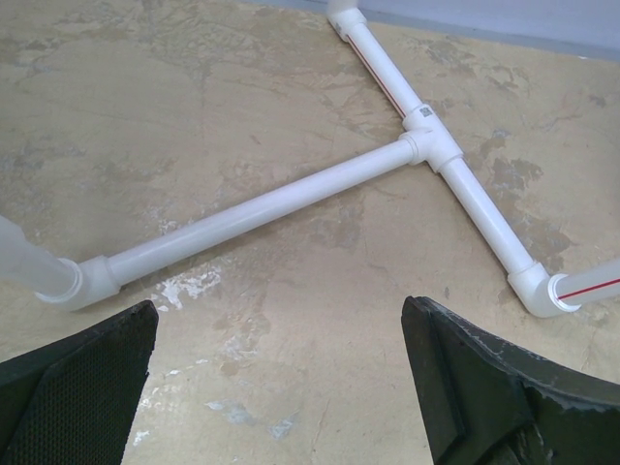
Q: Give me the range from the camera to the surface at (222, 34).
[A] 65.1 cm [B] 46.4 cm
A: B
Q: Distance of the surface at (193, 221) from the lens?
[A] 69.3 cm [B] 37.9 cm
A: B
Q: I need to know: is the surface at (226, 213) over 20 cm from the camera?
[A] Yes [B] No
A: A
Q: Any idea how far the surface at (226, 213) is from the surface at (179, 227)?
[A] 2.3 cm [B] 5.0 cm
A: B
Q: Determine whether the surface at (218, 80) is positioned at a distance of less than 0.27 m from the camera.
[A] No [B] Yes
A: A
